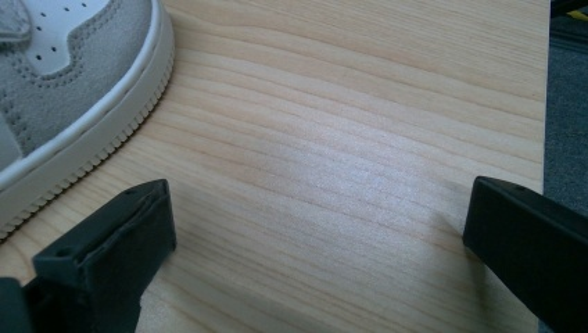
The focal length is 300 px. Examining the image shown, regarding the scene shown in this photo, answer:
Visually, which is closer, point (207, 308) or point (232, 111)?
point (207, 308)

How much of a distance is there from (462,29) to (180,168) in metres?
0.14

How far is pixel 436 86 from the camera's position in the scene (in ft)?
0.41

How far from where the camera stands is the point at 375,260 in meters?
0.10

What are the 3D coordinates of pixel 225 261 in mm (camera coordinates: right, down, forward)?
(-22, 30, 96)

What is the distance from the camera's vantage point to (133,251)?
0.06 meters

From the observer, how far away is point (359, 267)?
0.10 m

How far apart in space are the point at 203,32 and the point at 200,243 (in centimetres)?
10.0

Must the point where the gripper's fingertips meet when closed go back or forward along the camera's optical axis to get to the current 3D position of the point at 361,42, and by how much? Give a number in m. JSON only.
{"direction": "forward", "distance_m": 0.026}

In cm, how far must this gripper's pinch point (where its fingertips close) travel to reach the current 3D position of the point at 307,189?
0.7

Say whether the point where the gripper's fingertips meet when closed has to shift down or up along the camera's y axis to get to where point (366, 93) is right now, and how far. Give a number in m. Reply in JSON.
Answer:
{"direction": "up", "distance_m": 0.037}

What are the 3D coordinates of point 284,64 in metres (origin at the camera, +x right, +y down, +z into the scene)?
(-0.004, -0.045, 0.133)

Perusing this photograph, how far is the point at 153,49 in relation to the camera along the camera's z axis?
4.31 inches

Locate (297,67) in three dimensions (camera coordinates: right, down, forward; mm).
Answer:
(2, -43, 132)

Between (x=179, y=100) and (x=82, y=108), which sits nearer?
(x=82, y=108)

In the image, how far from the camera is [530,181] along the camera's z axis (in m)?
0.11

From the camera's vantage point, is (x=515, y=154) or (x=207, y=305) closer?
(x=207, y=305)

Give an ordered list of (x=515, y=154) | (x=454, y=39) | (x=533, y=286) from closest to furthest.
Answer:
(x=533, y=286) < (x=515, y=154) < (x=454, y=39)

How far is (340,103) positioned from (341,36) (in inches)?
1.53

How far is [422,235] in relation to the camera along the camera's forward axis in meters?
0.10

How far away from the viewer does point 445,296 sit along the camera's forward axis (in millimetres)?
91

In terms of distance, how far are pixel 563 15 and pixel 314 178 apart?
1452 millimetres

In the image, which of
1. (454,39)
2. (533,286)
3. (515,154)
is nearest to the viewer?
(533,286)

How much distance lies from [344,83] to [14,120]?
110 mm

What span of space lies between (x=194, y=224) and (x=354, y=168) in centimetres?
5.9

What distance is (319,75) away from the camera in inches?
5.12

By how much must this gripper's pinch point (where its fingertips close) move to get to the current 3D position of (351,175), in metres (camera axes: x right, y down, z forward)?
(0.012, -0.003, -0.003)
